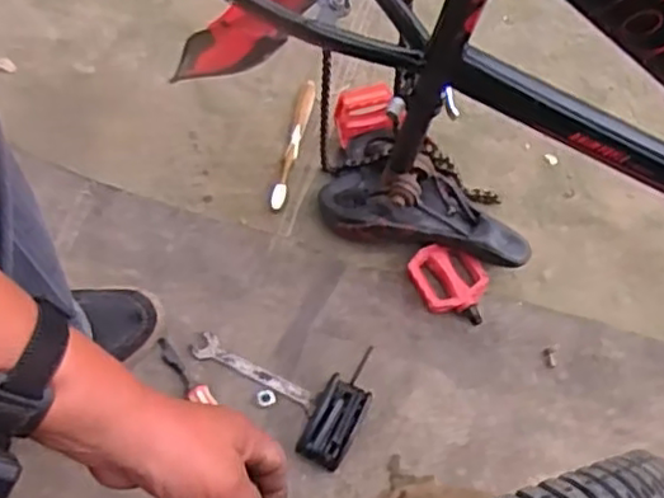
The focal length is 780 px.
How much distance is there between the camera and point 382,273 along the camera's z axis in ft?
2.808

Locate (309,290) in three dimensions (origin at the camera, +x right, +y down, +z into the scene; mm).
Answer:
(-25, 45, 847)

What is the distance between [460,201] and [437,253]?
0.203ft

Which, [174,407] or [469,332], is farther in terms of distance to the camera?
[469,332]

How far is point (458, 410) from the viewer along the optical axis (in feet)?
2.622

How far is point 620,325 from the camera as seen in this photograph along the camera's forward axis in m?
0.842

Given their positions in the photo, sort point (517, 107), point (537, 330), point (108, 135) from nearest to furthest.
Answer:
point (517, 107), point (537, 330), point (108, 135)

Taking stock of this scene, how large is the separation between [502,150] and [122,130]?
1.464 ft

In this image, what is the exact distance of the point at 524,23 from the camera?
3.270 feet

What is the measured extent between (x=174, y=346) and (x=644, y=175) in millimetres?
485

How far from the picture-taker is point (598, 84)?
3.076ft

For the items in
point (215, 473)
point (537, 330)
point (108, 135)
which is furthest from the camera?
point (108, 135)

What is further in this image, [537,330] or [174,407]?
[537,330]

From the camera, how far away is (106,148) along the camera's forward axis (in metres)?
0.905

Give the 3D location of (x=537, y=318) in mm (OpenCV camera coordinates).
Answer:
(219, 74, 833)

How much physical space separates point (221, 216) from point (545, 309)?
368 mm

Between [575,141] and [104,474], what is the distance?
422 mm

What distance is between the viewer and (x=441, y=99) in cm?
66.3

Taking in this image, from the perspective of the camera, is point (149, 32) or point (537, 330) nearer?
point (537, 330)

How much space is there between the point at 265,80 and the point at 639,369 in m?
0.541

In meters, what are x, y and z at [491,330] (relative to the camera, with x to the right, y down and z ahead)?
(0.169, 0.087, 0.825)

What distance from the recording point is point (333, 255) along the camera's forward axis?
33.85 inches

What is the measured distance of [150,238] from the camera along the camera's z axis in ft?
2.826
